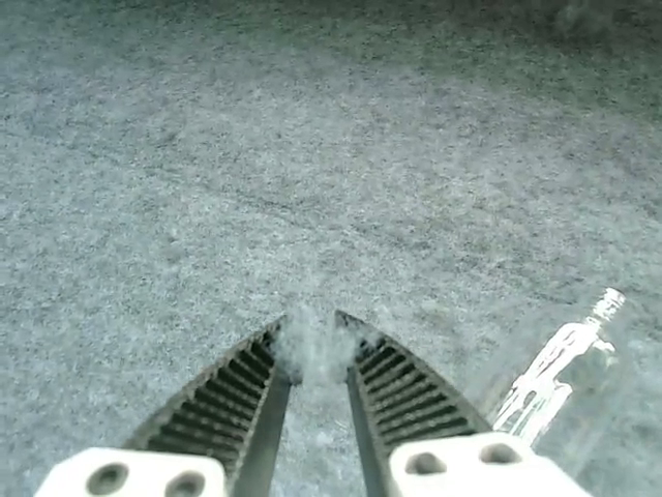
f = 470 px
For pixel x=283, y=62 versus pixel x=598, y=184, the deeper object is pixel x=283, y=62.
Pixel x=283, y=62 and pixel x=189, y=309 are 18.8 centimeters apart.
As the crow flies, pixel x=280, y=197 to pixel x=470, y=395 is 13.5 centimeters.
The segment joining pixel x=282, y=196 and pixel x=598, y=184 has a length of 16.3 centimeters.
